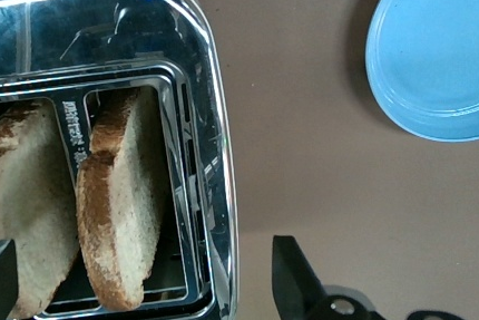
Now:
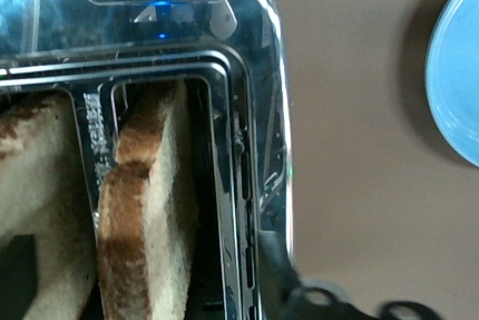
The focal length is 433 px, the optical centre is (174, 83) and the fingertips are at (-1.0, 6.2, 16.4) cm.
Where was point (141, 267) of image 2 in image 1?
[109, 228]
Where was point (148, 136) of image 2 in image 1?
[114, 130]
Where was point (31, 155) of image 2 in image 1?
[25, 148]
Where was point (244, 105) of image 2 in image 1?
[186, 104]
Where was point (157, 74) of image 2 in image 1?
[118, 84]
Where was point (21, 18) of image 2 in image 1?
[11, 47]
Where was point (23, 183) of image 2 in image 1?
[21, 170]
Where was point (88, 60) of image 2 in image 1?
[65, 75]
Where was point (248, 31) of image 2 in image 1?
[186, 50]
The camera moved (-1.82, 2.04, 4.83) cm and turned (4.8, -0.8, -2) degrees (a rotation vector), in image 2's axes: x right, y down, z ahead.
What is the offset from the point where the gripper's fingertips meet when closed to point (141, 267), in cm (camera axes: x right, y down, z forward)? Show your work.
In image 1: (109, 228)
Lens distortion: small
With the camera's turn undone = (109, 228) rotated by (-4.8, 0.8, 2) degrees = (107, 267)
Disparity in x = 107 − 141 = -34 px
Pixels from centre = 107 − 174 = -67 px
Depth = (focal length × move right − pixels from centre × move ahead) ÷ disparity = (433 × (-1.82) − (-67) × 4.83) ÷ (-34) = (-788.06 − (-323.61)) ÷ (-34) = -464.45 ÷ (-34) = 13.7 cm
Right of the camera = (x − centre x) × depth ÷ focal length = (141 − 174) × 13.7 ÷ 433 = -1.0 cm
Down from the camera = (y − centre y) × depth ÷ focal length = (267 − 83) × 13.7 ÷ 433 = 5.8 cm
Offset = (right, down, depth) − fingertips = (-1.0, 5.8, 13.7) − (-1.0, 6.2, 16.4) = (0.0, -0.4, -2.7) cm
Between the fingers? maybe
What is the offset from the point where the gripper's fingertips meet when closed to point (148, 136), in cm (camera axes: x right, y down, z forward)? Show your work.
In image 1: (114, 130)
Lens distortion: small
With the camera's turn undone = (114, 130) rotated by (-4.8, 0.8, 2) degrees = (117, 165)
Disparity in x = 117 − 148 = -31 px
Pixels from centre = 117 − 174 = -57 px
Depth = (focal length × move right − pixels from centre × move ahead) ÷ disparity = (433 × (-1.82) − (-57) × 4.83) ÷ (-31) = (-788.06 − (-275.31)) ÷ (-31) = -512.75 ÷ (-31) = 16.5 cm
Right of the camera = (x − centre x) × depth ÷ focal length = (148 − 174) × 16.5 ÷ 433 = -1.0 cm
Down from the camera = (y − centre y) × depth ÷ focal length = (136 − 83) × 16.5 ÷ 433 = 2.0 cm
Offset = (right, down, depth) − fingertips = (-1.0, 2.0, 16.5) − (-1.0, 6.2, 16.4) = (0.0, -4.2, 0.1) cm
Between the fingers? no
